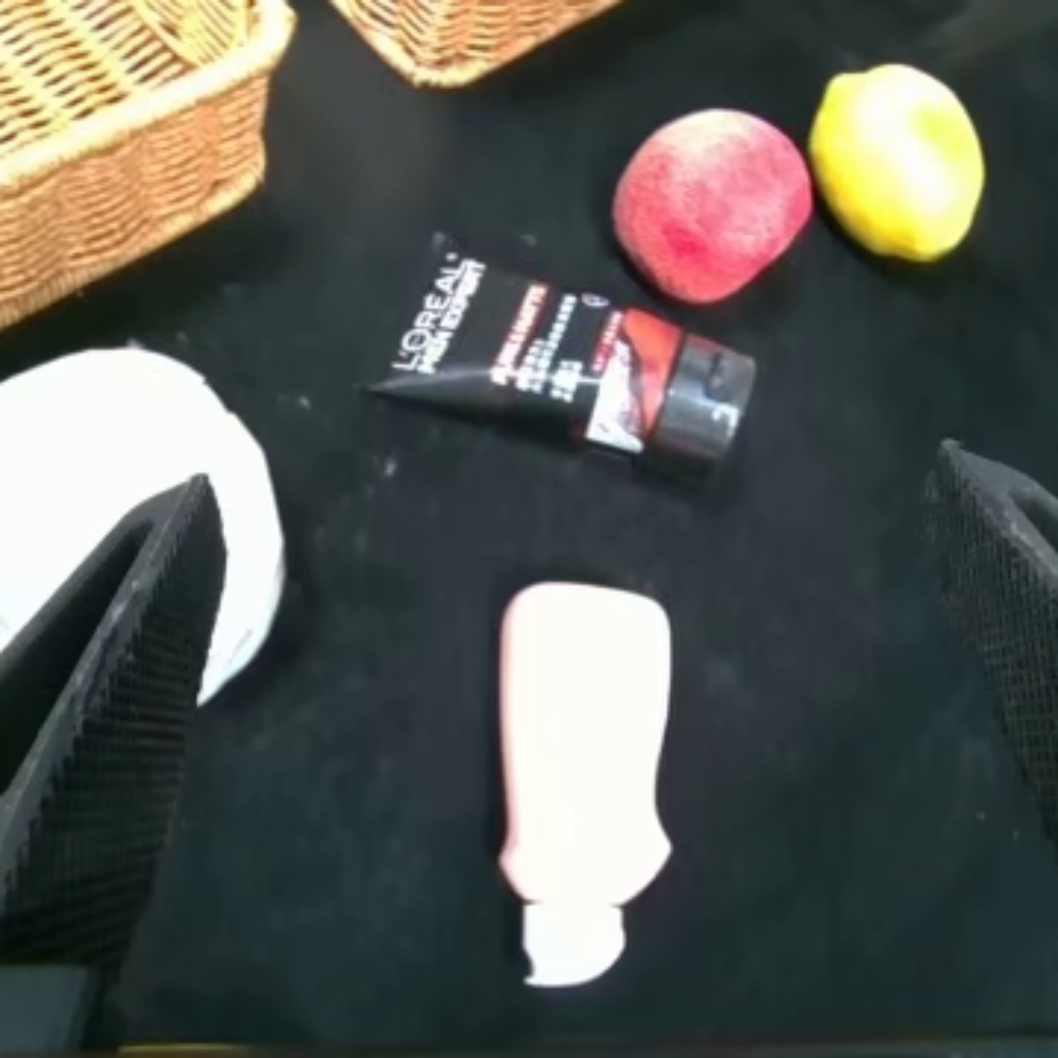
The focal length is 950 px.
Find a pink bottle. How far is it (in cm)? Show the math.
Location: (583, 733)
Edge pixels: (584, 586), (584, 983)
Apparent size = 983 − 586 = 397 px
Actual size ≈ 11.4 cm
Depth = focal length × actual size ÷ apparent size = 950 × 11.4 ÷ 397 = 27.3 cm
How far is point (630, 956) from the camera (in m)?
0.29
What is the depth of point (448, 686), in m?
0.30
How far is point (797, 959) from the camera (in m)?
0.30
